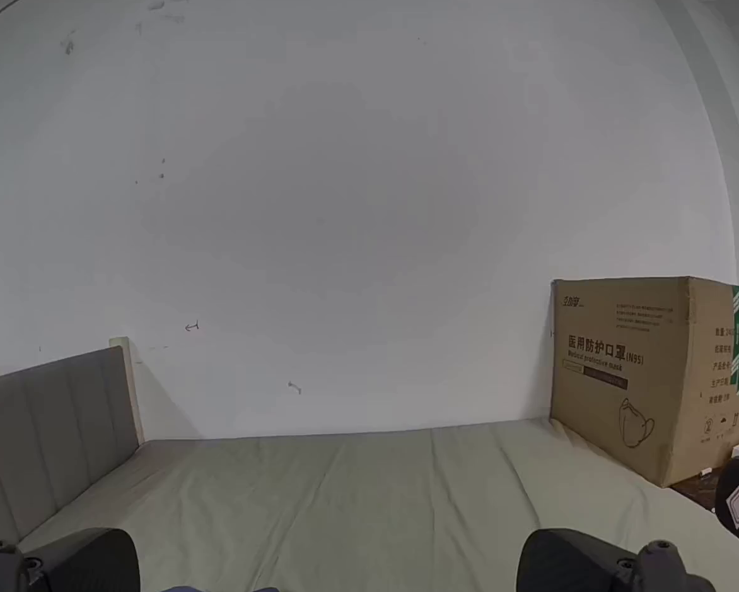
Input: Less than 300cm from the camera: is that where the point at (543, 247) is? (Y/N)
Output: Y
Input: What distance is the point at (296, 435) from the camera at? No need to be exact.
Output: 109cm
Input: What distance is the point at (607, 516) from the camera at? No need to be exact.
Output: 53cm
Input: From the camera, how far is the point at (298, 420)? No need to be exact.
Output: 111cm
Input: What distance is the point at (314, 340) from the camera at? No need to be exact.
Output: 112cm
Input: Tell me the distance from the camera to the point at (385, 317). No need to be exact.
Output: 114cm
